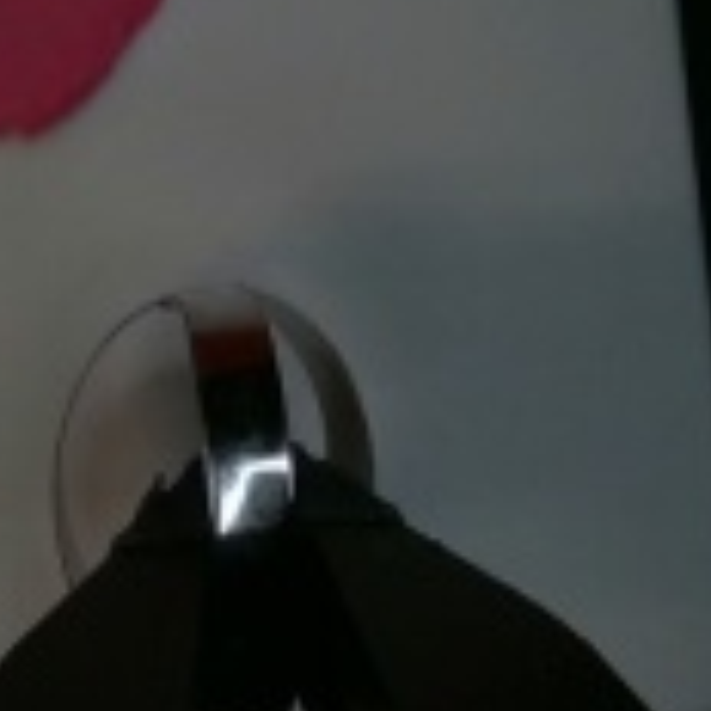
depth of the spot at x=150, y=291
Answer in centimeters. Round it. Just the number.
22

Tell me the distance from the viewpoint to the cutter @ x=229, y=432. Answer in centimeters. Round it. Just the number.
11

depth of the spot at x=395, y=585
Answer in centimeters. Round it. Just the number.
10

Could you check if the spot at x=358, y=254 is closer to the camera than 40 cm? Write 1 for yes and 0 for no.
1

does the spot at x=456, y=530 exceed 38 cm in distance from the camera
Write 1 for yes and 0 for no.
0

